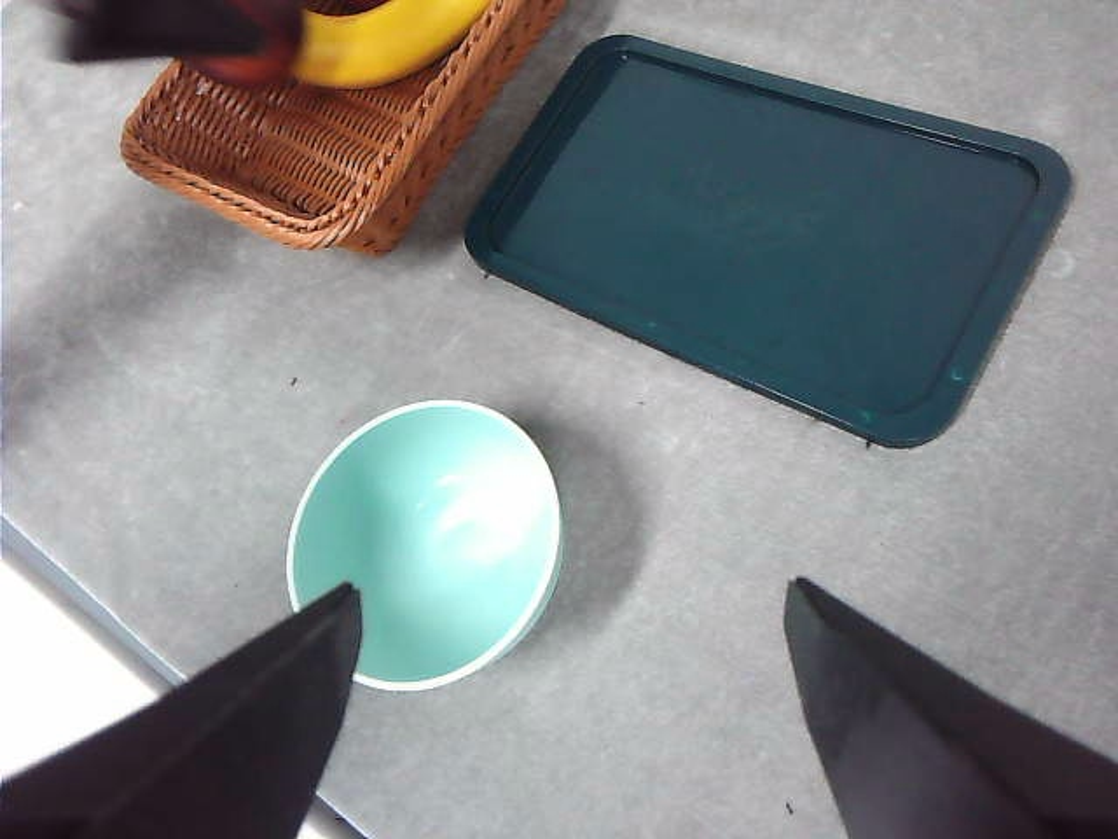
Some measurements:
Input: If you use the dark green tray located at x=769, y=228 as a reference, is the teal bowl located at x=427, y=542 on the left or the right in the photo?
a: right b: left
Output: b: left
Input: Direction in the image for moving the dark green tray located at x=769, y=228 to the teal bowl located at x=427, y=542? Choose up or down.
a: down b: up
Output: a: down
